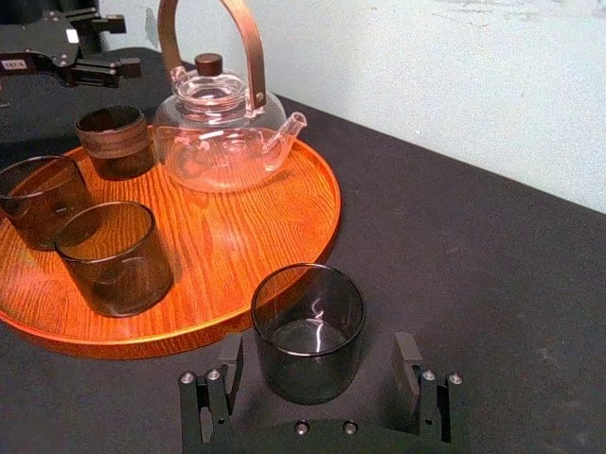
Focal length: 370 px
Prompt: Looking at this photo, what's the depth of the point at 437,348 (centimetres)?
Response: 25.5 centimetres from the camera.

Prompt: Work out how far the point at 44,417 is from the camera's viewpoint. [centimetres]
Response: 22.2 centimetres, roughly.

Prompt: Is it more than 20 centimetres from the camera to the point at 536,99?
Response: Yes.

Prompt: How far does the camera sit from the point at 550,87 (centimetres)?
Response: Roughly 35.8 centimetres from the viewpoint.

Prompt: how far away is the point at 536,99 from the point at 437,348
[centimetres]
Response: I'd say 28.1 centimetres.

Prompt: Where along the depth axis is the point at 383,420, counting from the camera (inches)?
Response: Approximately 8.6 inches.

